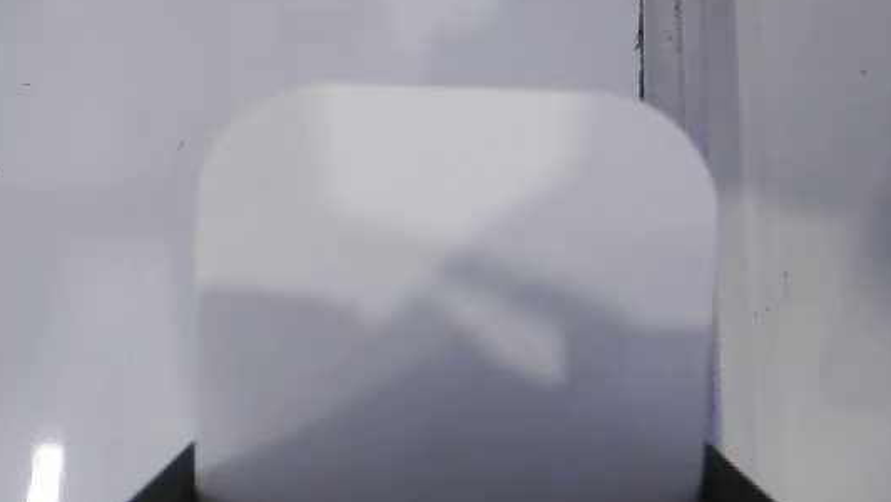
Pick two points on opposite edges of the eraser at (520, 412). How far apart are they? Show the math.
Actual size ≈ 5.9 cm
Edges: (203, 412), (702, 412)
Size in pixels = 702 - 203 = 499 px
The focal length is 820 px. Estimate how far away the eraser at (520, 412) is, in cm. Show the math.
Depth = focal length × actual size / size in pixels = 820 × 5.9 / 499 = 9.7 cm
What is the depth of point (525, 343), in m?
0.096
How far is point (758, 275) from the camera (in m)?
0.243
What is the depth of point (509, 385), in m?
0.096
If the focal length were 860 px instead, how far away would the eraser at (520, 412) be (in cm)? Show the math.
Depth = focal length × actual size / size in pixels = 860 × 5.9 / 499 = 10.2 cm
